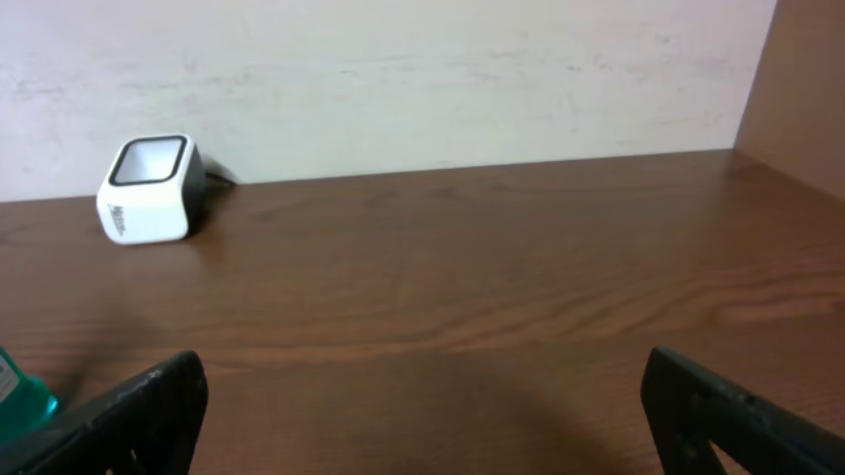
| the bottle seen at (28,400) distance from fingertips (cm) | 31.1 |
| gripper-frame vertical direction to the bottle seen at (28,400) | down |
